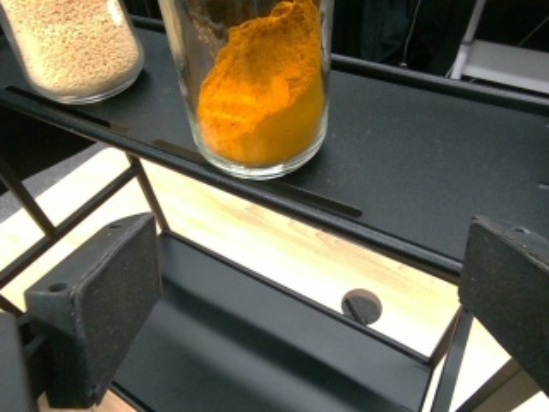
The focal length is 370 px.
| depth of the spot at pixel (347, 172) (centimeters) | 15.7 |
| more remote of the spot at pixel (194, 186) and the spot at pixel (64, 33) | spot at pixel (194, 186) |
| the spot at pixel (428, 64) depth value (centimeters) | 202.6 |
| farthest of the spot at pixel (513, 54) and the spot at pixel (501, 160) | spot at pixel (513, 54) |
